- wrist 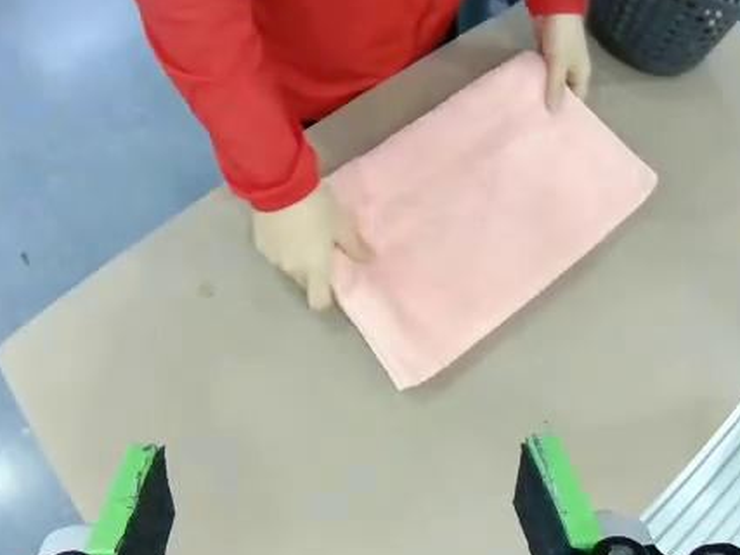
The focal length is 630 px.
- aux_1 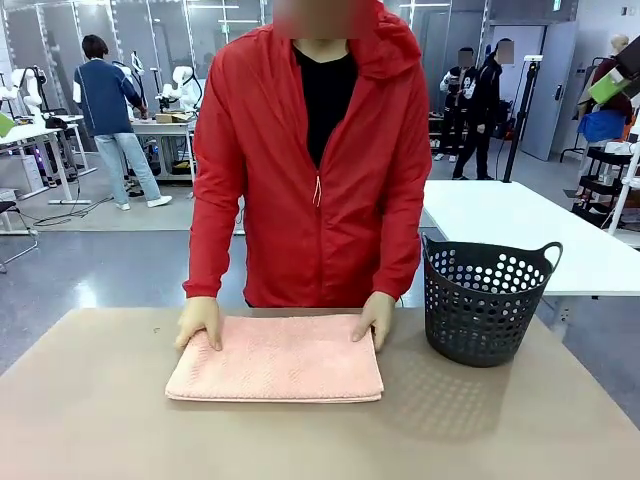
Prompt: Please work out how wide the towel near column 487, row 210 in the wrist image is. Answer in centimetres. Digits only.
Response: 24.7

